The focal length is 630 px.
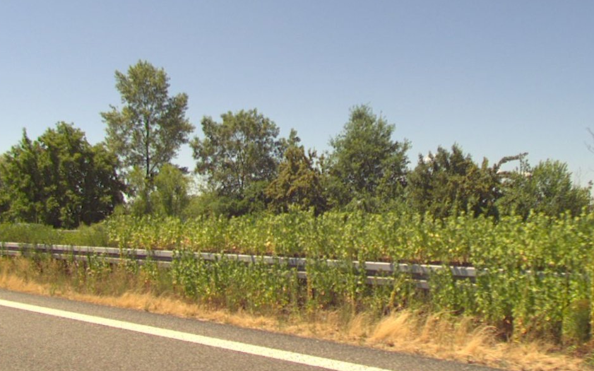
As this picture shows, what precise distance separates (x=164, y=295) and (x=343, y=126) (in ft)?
96.7

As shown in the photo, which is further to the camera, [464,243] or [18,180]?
[18,180]

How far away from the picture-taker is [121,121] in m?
56.5

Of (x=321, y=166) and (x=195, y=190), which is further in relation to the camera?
(x=195, y=190)

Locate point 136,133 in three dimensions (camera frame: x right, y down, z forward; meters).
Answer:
(-14.53, -4.58, 56.56)

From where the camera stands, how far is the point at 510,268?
7258 millimetres

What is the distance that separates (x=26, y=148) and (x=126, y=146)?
384 inches

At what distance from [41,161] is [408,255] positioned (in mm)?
55123

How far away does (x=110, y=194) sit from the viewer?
5701 cm

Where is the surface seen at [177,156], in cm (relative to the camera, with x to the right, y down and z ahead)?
(-1187, -276, 6211)

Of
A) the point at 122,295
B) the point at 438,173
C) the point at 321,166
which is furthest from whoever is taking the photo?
the point at 321,166

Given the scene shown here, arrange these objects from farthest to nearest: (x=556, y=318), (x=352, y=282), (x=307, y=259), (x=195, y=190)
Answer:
(x=195, y=190) > (x=307, y=259) > (x=352, y=282) > (x=556, y=318)

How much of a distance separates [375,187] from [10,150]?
40.2m

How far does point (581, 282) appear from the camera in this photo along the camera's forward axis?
6.91 m

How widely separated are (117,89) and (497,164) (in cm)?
3681

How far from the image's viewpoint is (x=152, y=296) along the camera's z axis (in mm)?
11118

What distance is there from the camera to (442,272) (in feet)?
26.2

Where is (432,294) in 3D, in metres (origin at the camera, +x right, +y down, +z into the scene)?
(1.75, 1.38, 8.21)

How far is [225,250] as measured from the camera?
1103 cm

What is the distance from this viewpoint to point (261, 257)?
998 cm

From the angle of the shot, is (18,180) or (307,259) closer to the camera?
(307,259)

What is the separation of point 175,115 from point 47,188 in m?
13.8

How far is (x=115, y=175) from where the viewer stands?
58.7 metres
